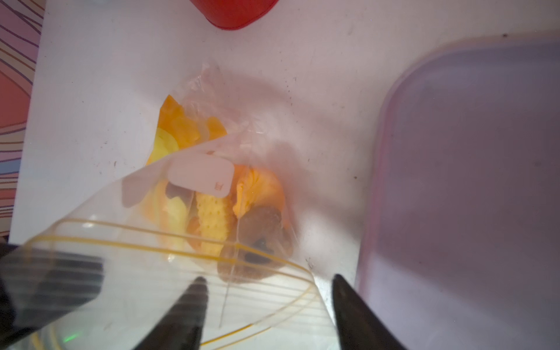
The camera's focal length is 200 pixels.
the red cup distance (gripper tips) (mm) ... 196
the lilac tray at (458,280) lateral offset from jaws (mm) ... right: 108
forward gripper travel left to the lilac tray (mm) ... 15
